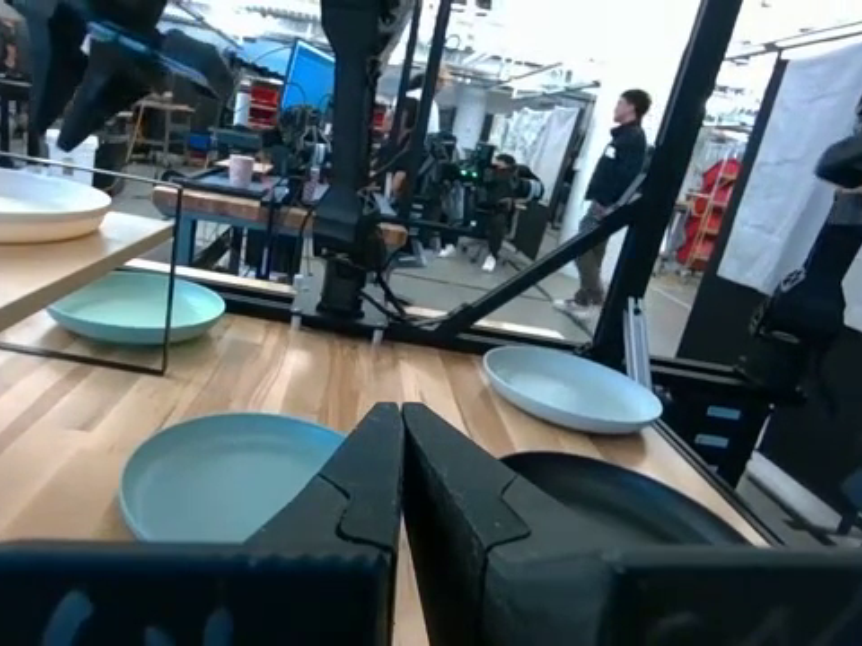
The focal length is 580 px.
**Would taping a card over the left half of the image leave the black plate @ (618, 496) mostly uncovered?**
yes

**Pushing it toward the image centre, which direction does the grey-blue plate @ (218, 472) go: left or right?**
right

